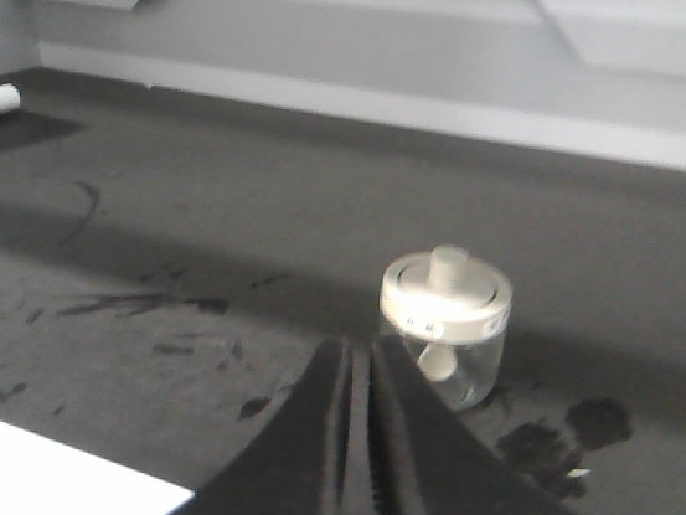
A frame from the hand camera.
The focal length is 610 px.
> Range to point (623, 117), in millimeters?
818mm.
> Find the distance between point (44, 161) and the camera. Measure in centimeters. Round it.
75cm.
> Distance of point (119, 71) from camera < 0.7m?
No.
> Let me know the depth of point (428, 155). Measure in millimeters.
829mm.
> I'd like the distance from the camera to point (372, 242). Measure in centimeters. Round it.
60cm.
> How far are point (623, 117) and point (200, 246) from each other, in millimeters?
593mm.
